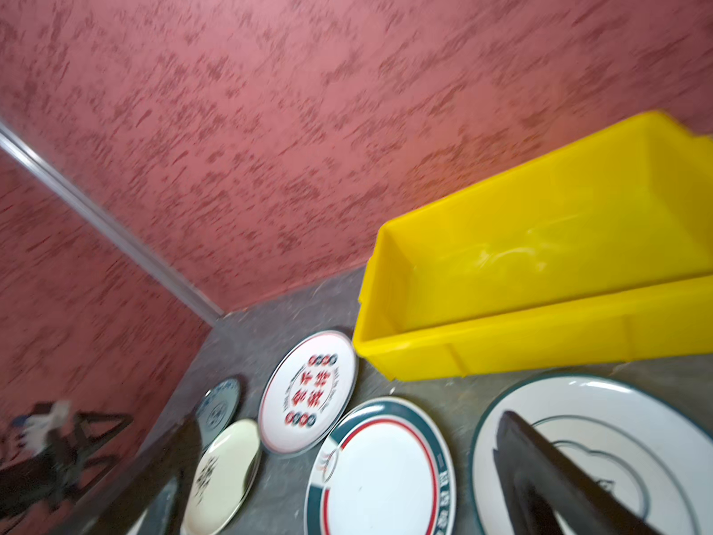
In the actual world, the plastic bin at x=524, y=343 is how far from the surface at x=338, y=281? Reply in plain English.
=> Approximately 43.9 cm.
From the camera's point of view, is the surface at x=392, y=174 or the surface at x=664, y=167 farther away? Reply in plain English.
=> That's the surface at x=392, y=174.
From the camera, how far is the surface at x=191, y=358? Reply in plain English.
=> 89.9 cm or so.
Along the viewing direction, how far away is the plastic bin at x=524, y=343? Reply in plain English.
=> I'd estimate 29.9 cm.
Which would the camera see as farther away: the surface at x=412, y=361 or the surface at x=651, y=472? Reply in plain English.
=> The more distant is the surface at x=412, y=361.
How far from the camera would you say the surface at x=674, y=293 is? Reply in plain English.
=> The camera is 22.4 cm from the surface at x=674, y=293.
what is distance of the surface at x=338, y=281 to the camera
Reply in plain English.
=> Looks like 68.5 cm.
